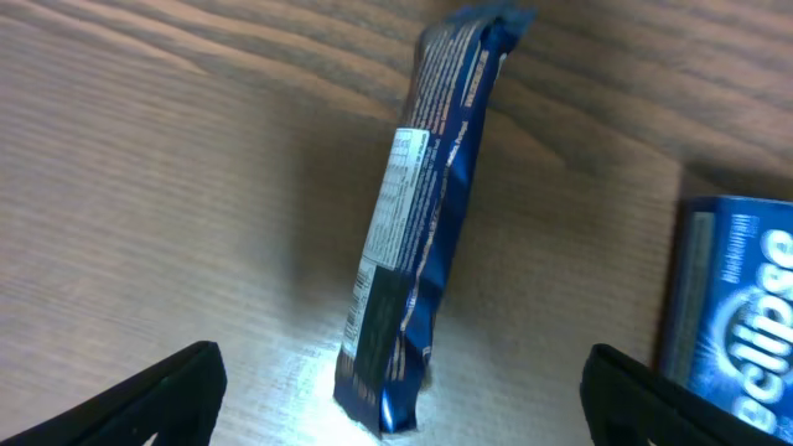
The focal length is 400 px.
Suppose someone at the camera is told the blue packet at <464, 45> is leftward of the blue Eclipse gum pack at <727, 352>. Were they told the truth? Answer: Yes
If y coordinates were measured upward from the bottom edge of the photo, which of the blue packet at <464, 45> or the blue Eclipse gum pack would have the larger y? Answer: The blue packet
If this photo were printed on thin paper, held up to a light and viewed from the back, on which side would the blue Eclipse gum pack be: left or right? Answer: Left
